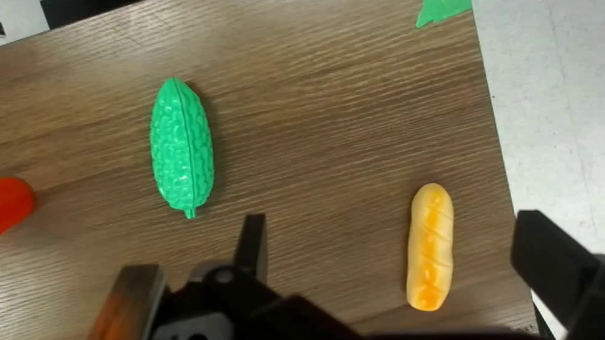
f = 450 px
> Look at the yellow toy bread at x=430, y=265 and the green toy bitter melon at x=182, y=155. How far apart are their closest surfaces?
15.0 centimeters
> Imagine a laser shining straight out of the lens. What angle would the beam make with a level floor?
79 deg
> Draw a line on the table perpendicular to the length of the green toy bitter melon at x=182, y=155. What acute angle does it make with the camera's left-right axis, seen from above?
1 deg
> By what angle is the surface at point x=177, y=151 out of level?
7 deg
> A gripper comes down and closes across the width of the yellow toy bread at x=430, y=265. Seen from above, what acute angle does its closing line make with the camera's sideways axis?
0 deg
